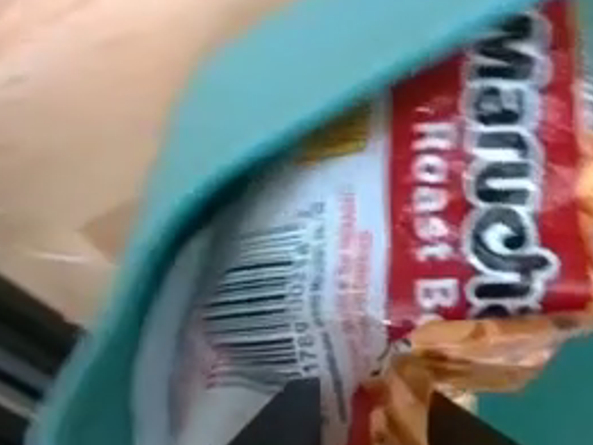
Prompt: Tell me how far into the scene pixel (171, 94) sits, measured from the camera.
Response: 14.7 centimetres

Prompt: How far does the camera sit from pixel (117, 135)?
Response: 15.4 centimetres

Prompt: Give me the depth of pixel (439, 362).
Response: 9.0 centimetres

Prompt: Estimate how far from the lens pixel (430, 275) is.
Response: 8.9 centimetres

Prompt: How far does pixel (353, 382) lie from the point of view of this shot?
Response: 8.9 centimetres

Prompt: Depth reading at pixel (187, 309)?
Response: 10.5 centimetres

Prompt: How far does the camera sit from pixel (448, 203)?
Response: 9.2 centimetres

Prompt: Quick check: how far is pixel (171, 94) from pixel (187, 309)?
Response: 5.7 centimetres

